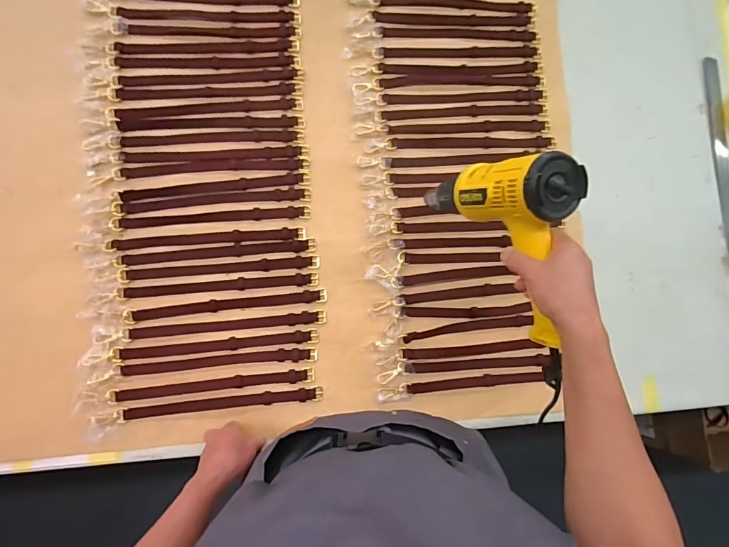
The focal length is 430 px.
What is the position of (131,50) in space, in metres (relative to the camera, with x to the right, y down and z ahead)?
(-0.372, -0.356, 0.714)

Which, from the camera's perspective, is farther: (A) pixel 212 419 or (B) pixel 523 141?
(B) pixel 523 141

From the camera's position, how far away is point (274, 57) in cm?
72.8

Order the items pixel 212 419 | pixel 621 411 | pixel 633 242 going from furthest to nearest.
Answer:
pixel 633 242
pixel 212 419
pixel 621 411

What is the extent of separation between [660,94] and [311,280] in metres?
0.704

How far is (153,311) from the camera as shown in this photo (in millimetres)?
671

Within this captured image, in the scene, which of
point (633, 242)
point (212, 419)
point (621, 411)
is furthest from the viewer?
point (633, 242)

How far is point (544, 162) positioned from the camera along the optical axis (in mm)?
410

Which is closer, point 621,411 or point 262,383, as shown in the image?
point 621,411

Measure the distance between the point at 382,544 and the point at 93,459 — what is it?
0.570 metres

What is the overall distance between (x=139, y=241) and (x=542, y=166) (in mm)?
591

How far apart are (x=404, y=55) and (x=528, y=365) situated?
1.817ft

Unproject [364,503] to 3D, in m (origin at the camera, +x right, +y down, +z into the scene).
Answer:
(0.001, 0.159, 0.295)

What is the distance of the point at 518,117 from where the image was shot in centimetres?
73.6

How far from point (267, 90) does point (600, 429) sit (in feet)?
2.197

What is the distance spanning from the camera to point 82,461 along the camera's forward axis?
2.106ft

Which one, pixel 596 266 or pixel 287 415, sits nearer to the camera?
pixel 287 415

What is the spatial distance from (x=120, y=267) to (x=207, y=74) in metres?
0.340

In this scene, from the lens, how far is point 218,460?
21.23 inches

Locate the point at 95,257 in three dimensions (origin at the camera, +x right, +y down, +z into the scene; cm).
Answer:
(-40.0, -2.4, 66.1)

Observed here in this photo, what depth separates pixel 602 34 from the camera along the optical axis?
797 millimetres

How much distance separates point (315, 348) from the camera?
0.674 m

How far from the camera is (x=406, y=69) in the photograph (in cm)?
74.1
